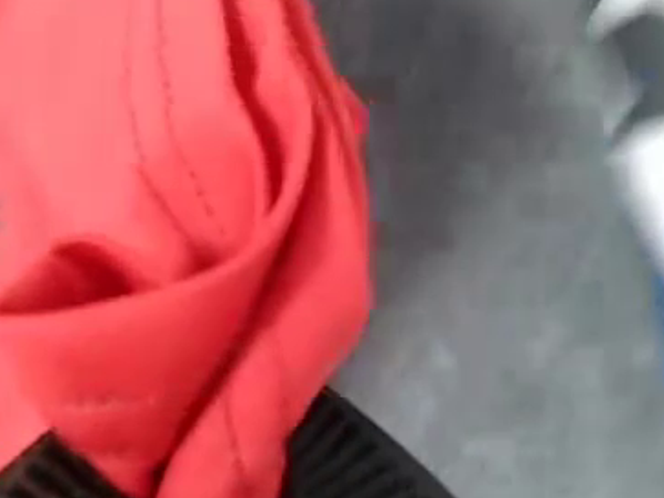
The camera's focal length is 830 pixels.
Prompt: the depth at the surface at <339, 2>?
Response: 19.9 centimeters

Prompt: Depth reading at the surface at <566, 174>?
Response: 19.9 centimeters

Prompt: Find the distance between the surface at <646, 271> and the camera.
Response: 20.0 centimeters

